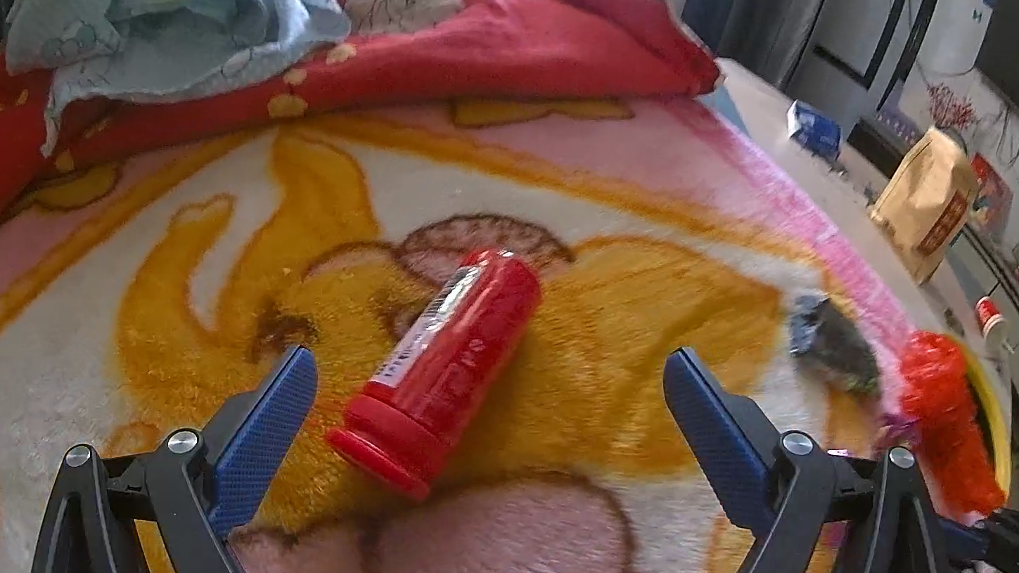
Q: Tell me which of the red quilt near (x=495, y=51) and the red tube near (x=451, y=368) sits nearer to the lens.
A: the red tube
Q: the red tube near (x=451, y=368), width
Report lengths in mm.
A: roughly 32 millimetres
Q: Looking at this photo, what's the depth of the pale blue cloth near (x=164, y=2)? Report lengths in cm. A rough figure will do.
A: roughly 20 centimetres
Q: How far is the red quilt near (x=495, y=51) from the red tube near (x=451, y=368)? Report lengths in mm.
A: roughly 247 millimetres
